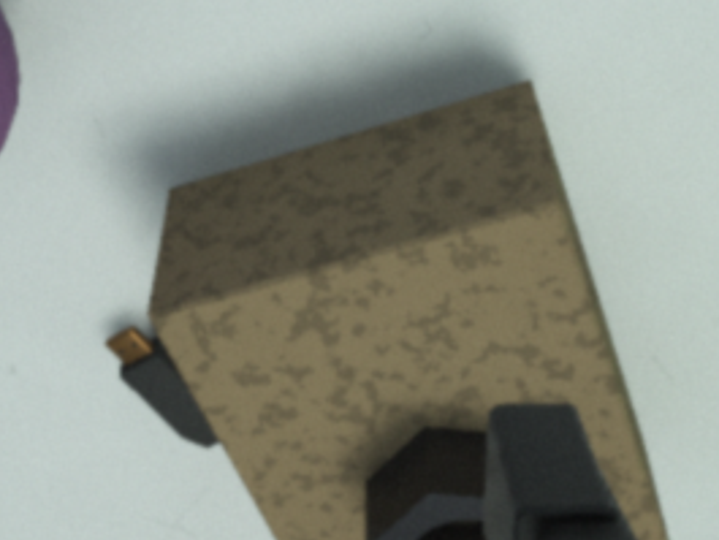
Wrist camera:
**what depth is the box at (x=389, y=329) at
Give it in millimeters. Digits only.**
237

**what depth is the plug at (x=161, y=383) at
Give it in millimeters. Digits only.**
290

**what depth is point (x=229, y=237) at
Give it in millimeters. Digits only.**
246

